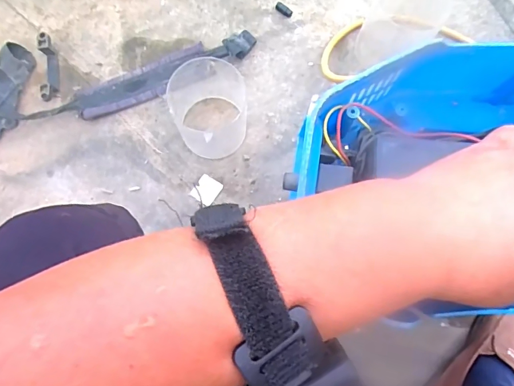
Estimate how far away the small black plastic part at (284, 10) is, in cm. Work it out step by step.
Opposite edges: (276, 4), (291, 15)
Physical size: about 3.7 cm
Size in the image = sqrt((291 - 276)^2 + (15 - 4)^2) = 19 px
Focal length: about 400 px
Distance from the camera = focal length * physical size / size in the image = 400 * 3.7 / 19 = 77.9 cm
